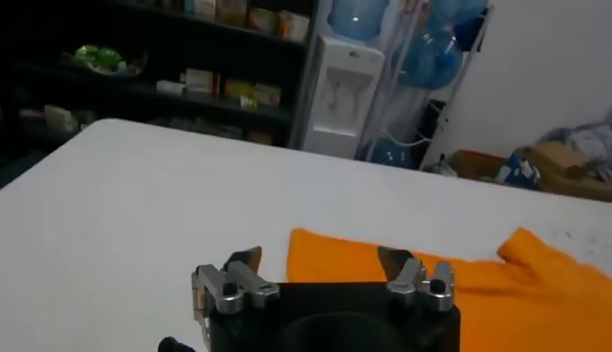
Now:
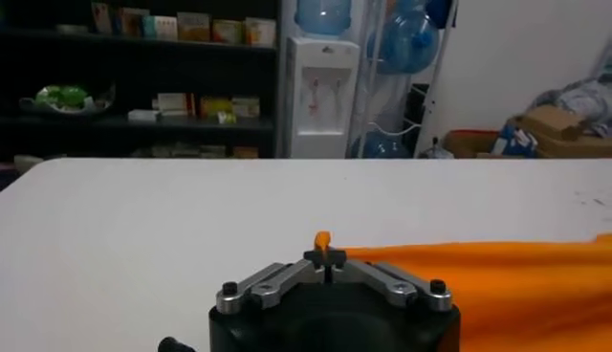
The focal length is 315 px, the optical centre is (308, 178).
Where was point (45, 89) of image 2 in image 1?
[84, 47]
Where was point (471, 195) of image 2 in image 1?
[457, 210]
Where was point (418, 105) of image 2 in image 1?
[432, 121]
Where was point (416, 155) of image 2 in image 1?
[421, 168]
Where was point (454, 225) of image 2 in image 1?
[436, 231]
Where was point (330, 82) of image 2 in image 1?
[351, 85]
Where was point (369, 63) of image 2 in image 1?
[392, 73]
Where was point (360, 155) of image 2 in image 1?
[368, 159]
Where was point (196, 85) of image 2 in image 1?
[224, 67]
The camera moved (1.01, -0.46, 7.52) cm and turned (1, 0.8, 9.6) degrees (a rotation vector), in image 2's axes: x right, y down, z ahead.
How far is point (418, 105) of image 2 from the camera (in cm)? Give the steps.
Same point in image 1: (432, 121)
Lens distortion: small
Without the rotation = (432, 121) rotated by (-1, -0.8, -9.6) degrees = (416, 108)
Shift in y = 108 − 105 = 3 px, too small to triangulate
Depth by eye ≈ 179.9 cm
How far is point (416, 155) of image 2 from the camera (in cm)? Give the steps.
Same point in image 1: (421, 168)
Lens distortion: small
Without the rotation = (421, 168) rotated by (-1, -0.8, -9.6) degrees = (413, 155)
Shift in x = 413 − 416 = -3 px, too small to triangulate
Depth by eye ≈ 179.3 cm
